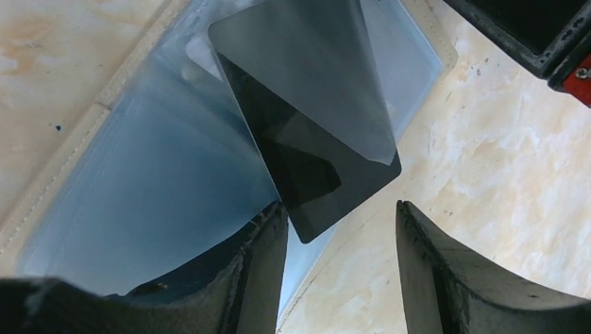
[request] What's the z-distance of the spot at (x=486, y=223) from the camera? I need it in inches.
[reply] The camera is 9.3 inches from the spot at (x=486, y=223).
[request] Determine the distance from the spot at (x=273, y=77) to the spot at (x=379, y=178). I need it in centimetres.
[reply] Straight line: 6.6 centimetres.
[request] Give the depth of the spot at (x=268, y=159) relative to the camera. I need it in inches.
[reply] Roughly 5.6 inches from the viewpoint.
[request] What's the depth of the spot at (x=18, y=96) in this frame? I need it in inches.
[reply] I'd estimate 4.4 inches.
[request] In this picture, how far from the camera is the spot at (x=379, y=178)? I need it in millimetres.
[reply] The camera is 173 millimetres from the spot at (x=379, y=178).
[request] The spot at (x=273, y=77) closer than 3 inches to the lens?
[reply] nope
